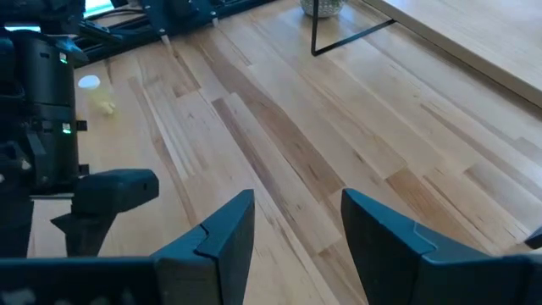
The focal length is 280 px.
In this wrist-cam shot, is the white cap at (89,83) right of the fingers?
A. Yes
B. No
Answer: B.
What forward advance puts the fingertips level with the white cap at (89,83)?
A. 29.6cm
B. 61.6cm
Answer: A.
